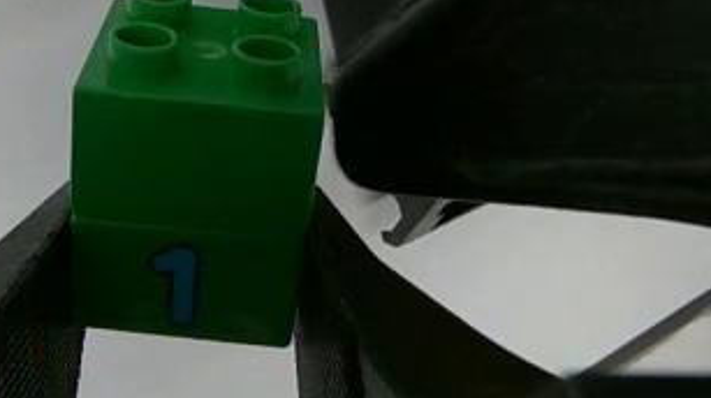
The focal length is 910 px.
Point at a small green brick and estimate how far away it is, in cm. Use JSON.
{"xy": [195, 149], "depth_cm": 11.6}
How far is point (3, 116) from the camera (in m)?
0.308
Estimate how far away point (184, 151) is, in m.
0.116
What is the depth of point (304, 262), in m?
0.122
